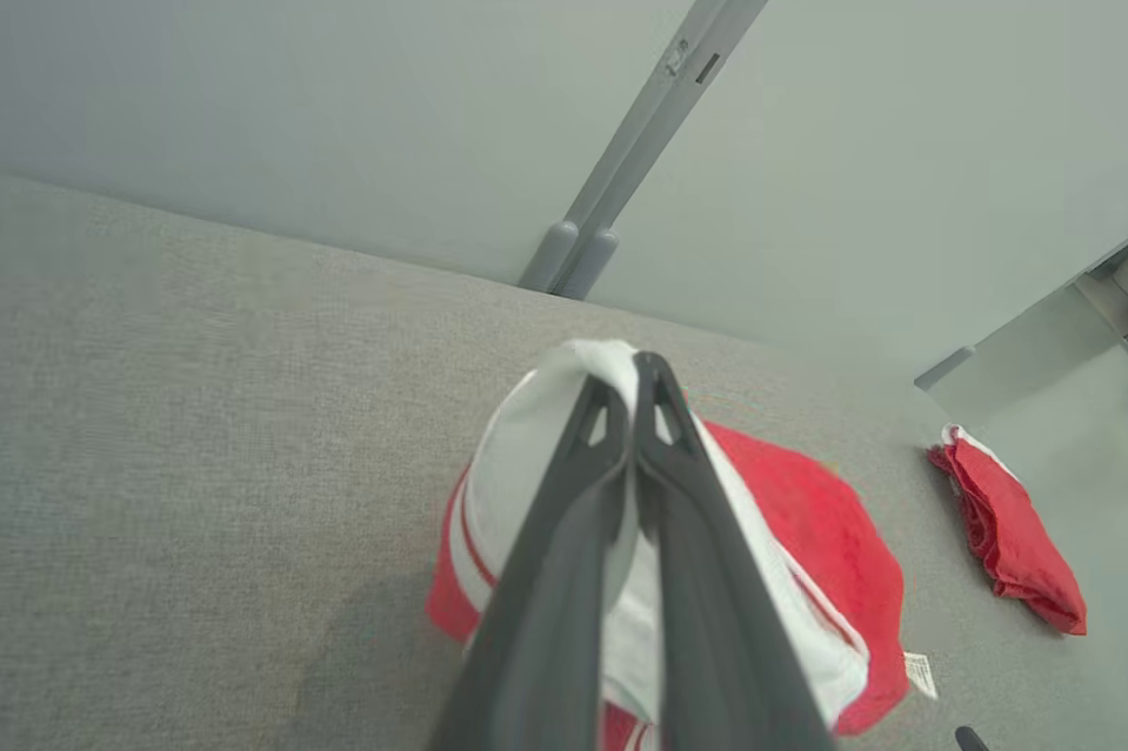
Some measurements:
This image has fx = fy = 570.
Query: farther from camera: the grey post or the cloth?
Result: grey post
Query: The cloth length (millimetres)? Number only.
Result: 201
